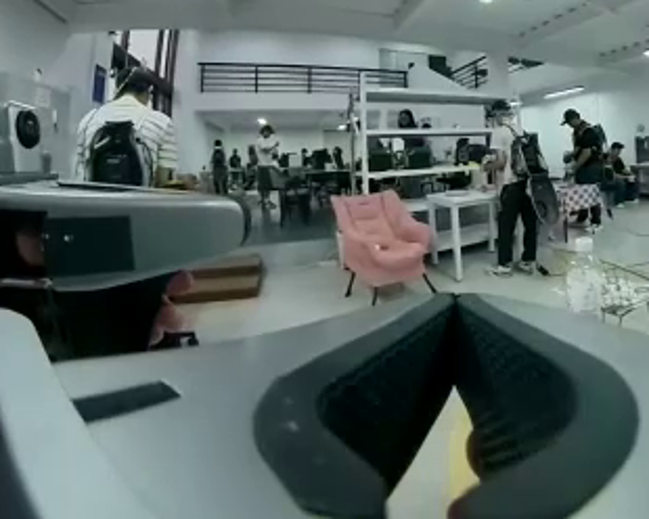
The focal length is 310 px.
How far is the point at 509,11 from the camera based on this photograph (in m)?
2.474

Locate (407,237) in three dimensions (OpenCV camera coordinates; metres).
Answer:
(0.694, -0.169, 2.728)

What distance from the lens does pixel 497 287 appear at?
2568mm

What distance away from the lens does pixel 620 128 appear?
137.14 inches

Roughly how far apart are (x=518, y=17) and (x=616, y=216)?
3356mm

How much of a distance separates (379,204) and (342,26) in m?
2.232

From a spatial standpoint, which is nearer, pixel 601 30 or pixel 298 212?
pixel 601 30

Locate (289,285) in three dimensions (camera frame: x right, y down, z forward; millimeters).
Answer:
(-342, 260, 3439)

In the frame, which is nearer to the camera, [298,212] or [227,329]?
[227,329]

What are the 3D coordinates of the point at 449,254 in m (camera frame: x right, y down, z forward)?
(1.391, -0.006, 3.534)

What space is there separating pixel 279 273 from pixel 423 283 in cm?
165.5

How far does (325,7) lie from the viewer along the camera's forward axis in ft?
9.808

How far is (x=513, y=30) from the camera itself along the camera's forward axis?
2993mm

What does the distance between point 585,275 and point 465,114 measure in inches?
172.54

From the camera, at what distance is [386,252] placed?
262.9 centimetres

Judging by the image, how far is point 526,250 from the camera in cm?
266.2

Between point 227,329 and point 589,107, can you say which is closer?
point 227,329

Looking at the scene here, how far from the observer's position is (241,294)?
10.659ft

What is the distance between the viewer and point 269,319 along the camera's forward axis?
9.292ft

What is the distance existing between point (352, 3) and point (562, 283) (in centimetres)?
367.7

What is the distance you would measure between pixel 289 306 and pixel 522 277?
2088mm
